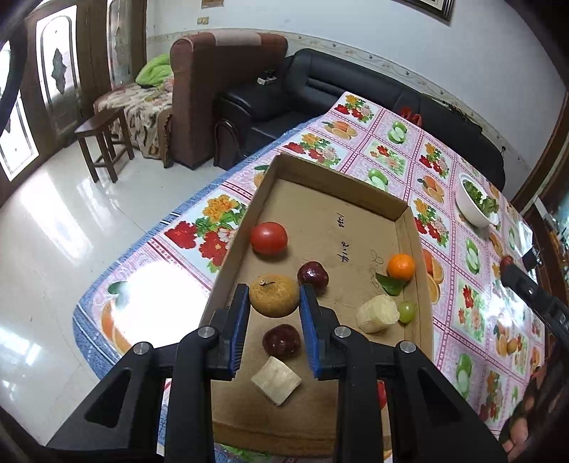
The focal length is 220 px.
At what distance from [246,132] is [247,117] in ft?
0.31

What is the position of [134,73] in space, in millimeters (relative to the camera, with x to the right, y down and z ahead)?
(-1898, -2183, 1936)

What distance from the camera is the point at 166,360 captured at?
66 mm

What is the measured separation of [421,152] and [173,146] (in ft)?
4.80

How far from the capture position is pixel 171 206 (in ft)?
4.11

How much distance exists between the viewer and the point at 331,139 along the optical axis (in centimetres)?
40.2

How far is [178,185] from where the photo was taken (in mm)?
1365

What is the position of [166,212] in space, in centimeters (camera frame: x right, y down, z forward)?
(-65.3, -13.2, 122.3)

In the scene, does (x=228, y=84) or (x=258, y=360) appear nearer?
(x=258, y=360)

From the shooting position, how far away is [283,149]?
35.4 centimetres

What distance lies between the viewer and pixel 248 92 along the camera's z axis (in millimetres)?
1152

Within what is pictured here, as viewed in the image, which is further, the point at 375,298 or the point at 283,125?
the point at 283,125

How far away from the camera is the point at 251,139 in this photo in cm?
118.5

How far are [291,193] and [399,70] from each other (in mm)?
1665

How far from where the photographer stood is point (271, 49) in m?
1.19

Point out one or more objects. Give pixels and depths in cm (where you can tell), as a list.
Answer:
- brown round fruit (274,300): 10.6 cm
- black sofa (368,78): 111.7 cm
- brown armchair (198,98): 105.1 cm
- shiny floor (53,232)
- shallow cardboard tray (403,210): 28.1 cm
- wooden stool (103,139)

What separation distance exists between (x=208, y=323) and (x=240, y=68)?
1.50 m

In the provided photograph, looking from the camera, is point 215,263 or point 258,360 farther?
point 215,263
